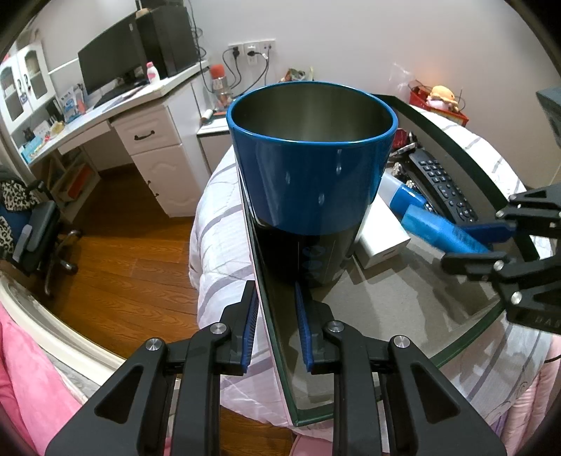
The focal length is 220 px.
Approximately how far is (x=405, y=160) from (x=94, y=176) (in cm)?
232.4

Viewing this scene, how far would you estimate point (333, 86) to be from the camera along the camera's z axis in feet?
0.279

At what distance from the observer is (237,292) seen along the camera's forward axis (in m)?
0.148

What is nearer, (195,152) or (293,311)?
(293,311)

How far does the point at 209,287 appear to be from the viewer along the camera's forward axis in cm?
15.9

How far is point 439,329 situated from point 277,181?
6.04 inches

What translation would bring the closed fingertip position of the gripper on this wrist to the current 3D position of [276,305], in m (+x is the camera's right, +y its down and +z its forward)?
(0.001, 0.015, 0.008)

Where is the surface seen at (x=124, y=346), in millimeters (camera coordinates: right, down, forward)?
(-705, 541, 720)

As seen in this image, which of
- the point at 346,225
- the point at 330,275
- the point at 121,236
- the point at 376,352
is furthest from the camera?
the point at 121,236

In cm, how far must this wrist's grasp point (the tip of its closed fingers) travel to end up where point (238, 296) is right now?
3.3

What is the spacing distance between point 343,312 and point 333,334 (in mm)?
64

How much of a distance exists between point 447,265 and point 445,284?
1.06 inches

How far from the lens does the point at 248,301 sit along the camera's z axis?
95 mm

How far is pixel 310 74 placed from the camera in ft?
2.941

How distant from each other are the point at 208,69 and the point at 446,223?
119.8cm

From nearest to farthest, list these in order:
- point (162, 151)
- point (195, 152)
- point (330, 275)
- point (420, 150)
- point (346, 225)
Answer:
point (346, 225), point (330, 275), point (420, 150), point (162, 151), point (195, 152)

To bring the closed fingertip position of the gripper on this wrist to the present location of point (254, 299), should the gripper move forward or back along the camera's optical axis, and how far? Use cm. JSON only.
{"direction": "back", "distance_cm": 3.2}

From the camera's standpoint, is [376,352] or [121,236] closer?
[376,352]

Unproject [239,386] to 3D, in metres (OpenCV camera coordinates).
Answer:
(-0.027, 0.117, 0.130)

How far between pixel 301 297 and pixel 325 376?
0.198ft

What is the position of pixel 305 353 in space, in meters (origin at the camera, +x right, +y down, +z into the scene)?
(0.011, 0.047, 0.072)

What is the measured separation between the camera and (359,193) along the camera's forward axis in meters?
0.072

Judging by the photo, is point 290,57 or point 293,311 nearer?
point 293,311

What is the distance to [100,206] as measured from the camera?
4.316ft

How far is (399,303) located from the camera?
12.8 centimetres

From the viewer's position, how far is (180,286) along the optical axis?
0.898 metres

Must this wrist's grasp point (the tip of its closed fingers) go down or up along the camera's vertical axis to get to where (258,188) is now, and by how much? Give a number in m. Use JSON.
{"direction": "up", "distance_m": 0.050}
